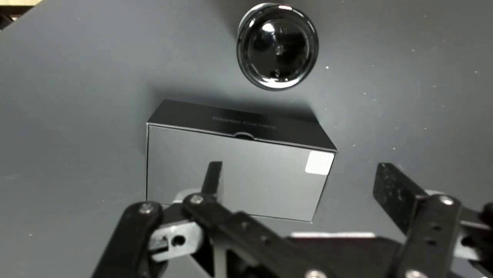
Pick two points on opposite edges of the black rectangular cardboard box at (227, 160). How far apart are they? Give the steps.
Real size ~ 19.4 cm
Endpoints: (147, 149), (328, 175)
Apparent size = sqrt((328 - 147)**2 + (175 - 149)**2) = 183 px
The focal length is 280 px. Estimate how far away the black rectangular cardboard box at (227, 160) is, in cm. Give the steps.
Distance = focal length * real size / apparent size = 280 * 19.4 / 183 = 29.7 cm
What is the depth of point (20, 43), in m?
0.32
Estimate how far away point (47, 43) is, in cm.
31.5
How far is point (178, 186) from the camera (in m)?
0.31
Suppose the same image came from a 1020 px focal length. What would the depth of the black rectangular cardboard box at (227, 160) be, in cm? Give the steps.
Distance = focal length * real size / apparent size = 1020 * 19.4 / 183 = 108.1 cm
